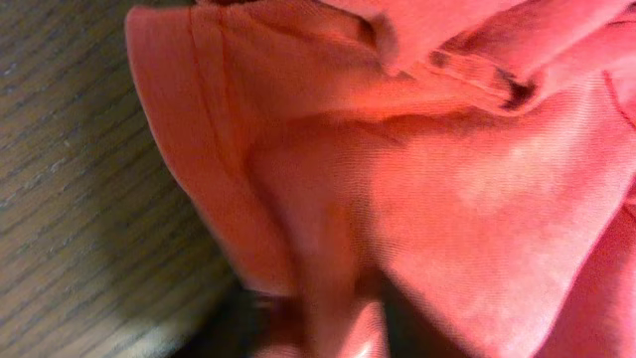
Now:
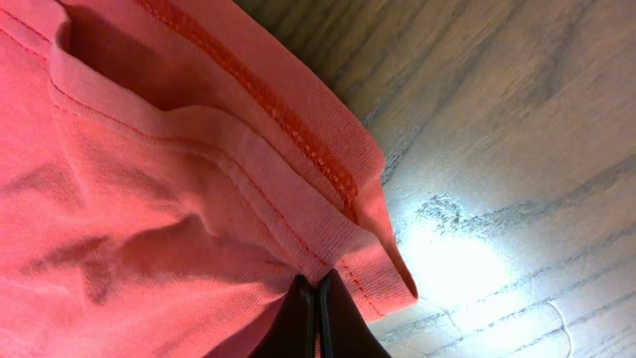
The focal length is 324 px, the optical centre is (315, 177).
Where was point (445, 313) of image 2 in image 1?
out of view
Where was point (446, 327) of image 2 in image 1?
out of view
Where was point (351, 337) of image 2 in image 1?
on the gripper
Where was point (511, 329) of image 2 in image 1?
out of view
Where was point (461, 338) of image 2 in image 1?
out of view
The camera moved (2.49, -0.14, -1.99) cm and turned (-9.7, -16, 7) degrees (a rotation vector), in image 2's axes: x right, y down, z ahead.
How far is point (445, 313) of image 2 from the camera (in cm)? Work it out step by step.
Same point in image 1: out of view, so can't triangulate
Estimated depth: about 13.0 cm
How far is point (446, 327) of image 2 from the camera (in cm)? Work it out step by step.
Same point in image 1: out of view, so can't triangulate
Estimated depth: about 13.3 cm
